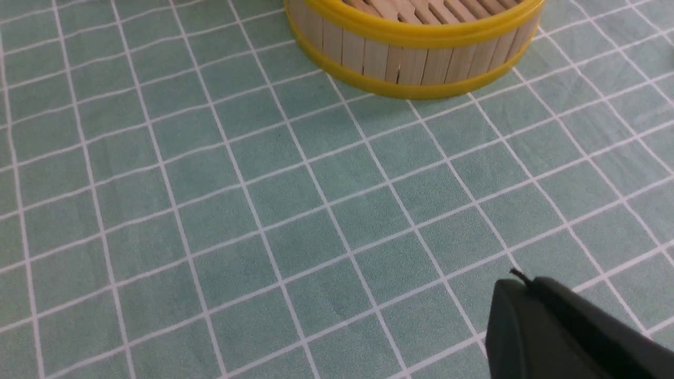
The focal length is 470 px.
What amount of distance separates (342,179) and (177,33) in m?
0.20

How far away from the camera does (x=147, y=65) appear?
0.39 meters

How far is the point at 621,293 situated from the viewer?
0.30 meters

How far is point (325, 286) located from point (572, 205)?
0.18 metres

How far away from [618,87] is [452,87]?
145 mm

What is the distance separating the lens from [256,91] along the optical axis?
380 millimetres

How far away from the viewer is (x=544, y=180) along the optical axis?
0.35 meters

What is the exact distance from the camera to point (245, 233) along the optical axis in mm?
318

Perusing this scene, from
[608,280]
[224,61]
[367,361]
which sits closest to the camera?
[367,361]

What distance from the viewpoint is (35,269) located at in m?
0.30

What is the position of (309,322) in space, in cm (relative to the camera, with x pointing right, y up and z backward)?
(-1.8, -7.7, -28.9)

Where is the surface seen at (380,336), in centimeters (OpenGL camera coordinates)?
(2.4, -8.5, -28.5)

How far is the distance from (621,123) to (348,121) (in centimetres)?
21.4

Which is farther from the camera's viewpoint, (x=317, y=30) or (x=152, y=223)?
(x=317, y=30)

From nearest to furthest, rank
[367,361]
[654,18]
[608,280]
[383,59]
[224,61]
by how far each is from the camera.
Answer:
[367,361]
[608,280]
[383,59]
[224,61]
[654,18]

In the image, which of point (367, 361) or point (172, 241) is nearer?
point (367, 361)

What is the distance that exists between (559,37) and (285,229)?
0.996 ft

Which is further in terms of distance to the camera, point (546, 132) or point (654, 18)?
point (654, 18)

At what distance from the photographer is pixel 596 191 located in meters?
0.34

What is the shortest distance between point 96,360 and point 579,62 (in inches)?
16.74

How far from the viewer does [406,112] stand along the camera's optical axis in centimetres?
37.3

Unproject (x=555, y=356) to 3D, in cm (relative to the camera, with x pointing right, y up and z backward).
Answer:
(3.9, -2.9, -8.6)

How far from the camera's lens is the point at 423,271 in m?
0.31
